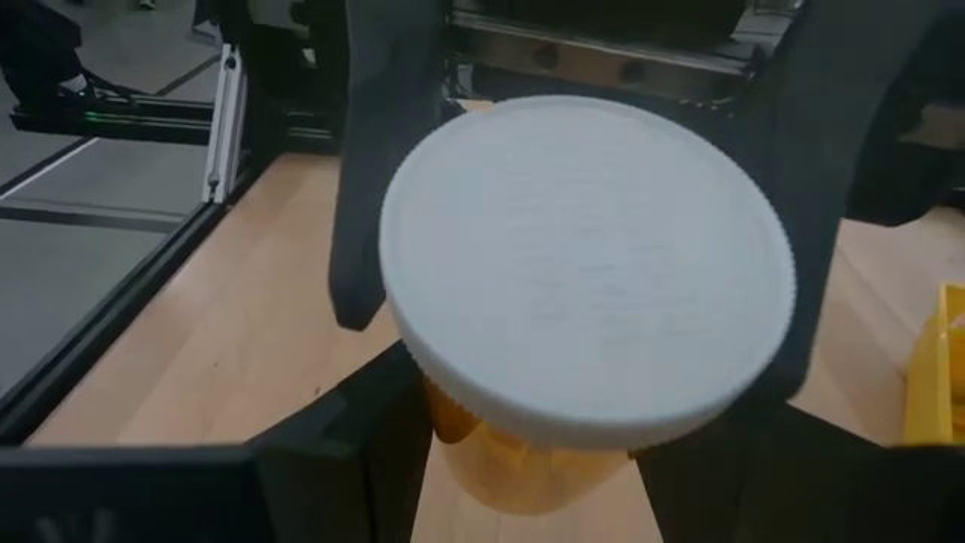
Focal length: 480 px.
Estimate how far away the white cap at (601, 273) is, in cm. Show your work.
True size ≈ 4.4 cm
Endpoints: (383, 273), (793, 273)
Size in pixels = 793 - 383 = 410 px
Depth = focal length × true size / size in pixels = 480 × 4.4 / 410 = 5.2 cm
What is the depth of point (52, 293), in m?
1.25
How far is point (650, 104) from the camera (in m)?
0.11
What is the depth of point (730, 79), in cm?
10.2
